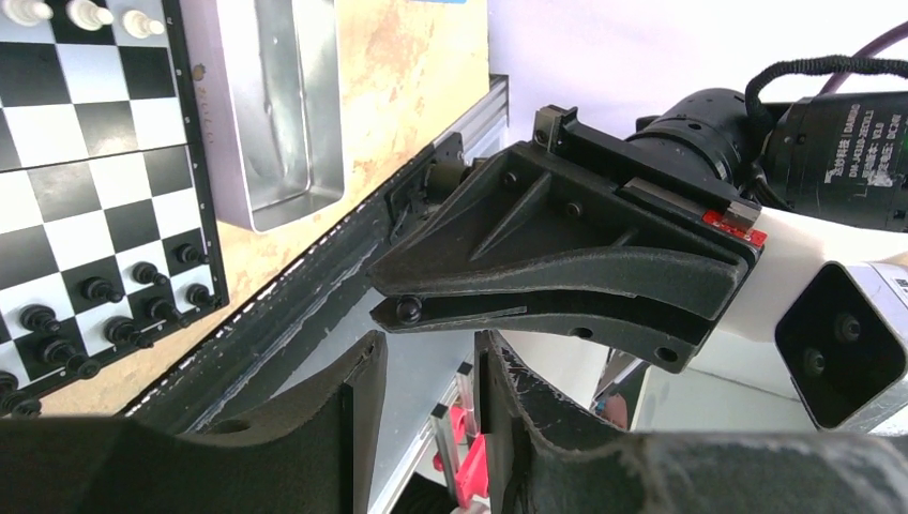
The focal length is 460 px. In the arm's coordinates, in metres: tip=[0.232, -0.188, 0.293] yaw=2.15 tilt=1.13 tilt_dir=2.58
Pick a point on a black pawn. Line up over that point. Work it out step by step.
Black pawn: at (99, 289)
Spot straight below the gripper: (24, 210)
Gap right in the picture ≈ 0.018 m
Gap up in the picture ≈ -0.058 m
Picture right, in the arm's axes = (cos(yaw), sin(yaw)) = (cos(2.15), sin(2.15)) = (-0.547, 0.837)
Picture up, in the arm's axes = (-sin(yaw), cos(yaw)) = (-0.837, -0.547)
Move = gap right × picture right + gap up × picture up = 0.018 × (-0.547, 0.837) + (-0.058) × (-0.837, -0.547) = (0.039, 0.047) m
Goal = tip + move = (0.232, -0.188) + (0.039, 0.047) = (0.271, -0.141) m
Distance to move = √(0.039² + 0.047²) = 0.061 m
Lined up before moving (within 0.02 m)? 0.061 ≥ 0.02, so no
